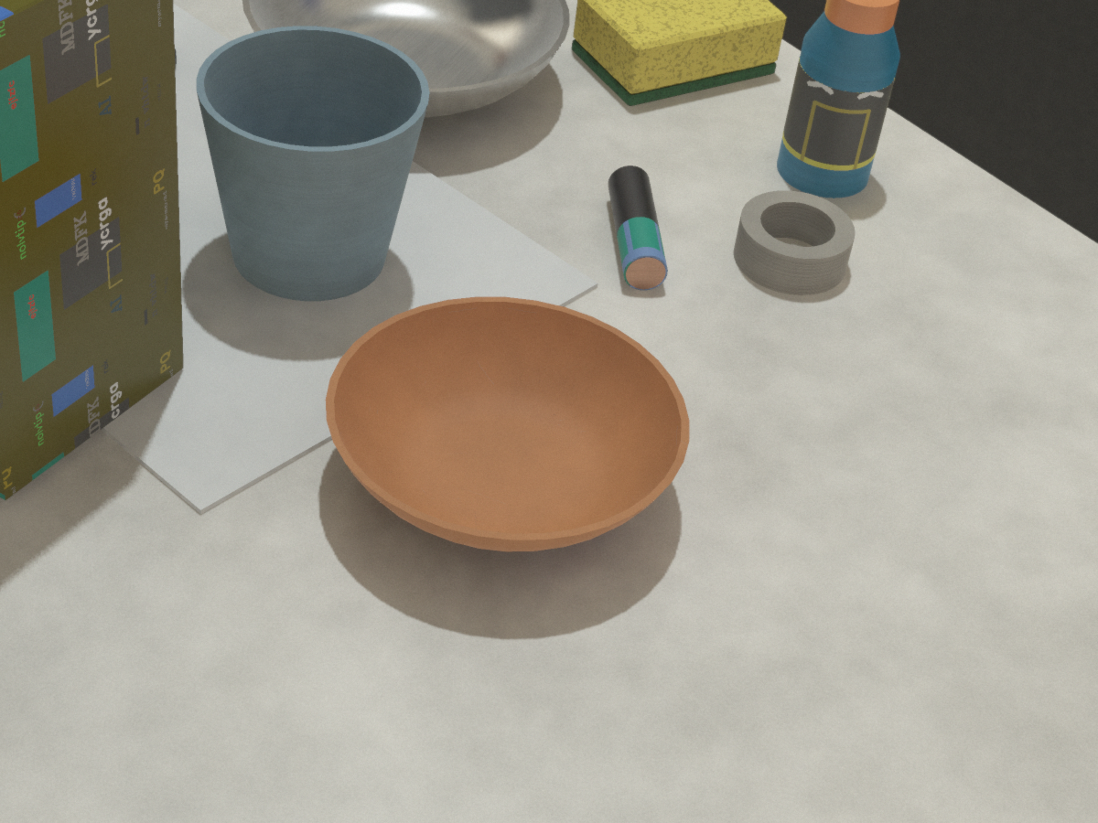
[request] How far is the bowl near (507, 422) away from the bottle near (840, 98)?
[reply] 22.7 centimetres
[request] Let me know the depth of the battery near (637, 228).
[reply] 80.2 centimetres
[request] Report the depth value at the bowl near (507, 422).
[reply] 72.1 centimetres
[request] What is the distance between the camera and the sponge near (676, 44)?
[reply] 89.4 centimetres
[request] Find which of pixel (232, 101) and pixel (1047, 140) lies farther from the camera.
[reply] pixel (1047, 140)
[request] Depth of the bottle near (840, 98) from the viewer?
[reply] 83.2 centimetres
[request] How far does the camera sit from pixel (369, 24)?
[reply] 92.5 centimetres
